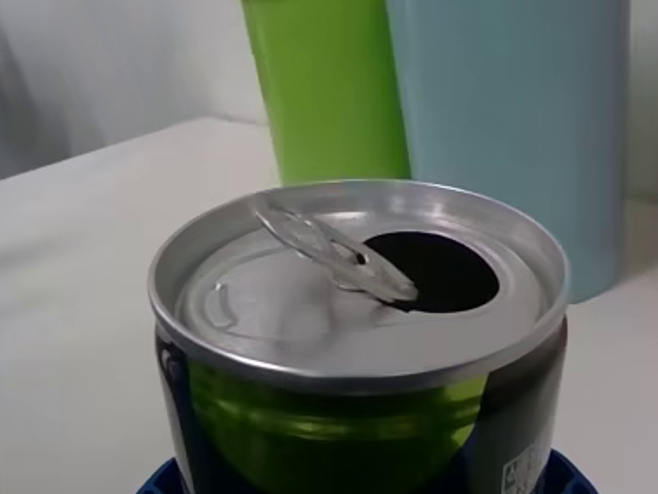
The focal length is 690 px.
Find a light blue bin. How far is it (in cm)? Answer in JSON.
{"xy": [528, 84], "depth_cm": 40.3}
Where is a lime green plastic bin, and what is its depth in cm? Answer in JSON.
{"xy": [324, 65], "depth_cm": 51.8}
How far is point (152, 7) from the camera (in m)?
1.190
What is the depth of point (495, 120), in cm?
41.6
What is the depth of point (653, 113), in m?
0.579
